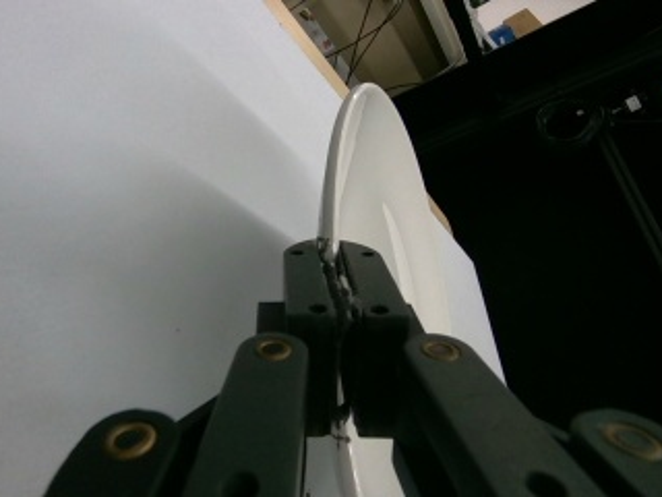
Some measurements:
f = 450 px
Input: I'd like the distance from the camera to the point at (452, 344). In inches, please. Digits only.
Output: 3.0
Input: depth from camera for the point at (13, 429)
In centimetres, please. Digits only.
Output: 11.2
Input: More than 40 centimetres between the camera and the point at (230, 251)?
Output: no
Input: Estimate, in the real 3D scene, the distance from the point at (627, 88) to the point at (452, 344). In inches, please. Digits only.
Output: 39.8
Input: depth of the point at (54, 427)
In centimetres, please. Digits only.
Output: 12.1
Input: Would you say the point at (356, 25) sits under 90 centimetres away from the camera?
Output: no
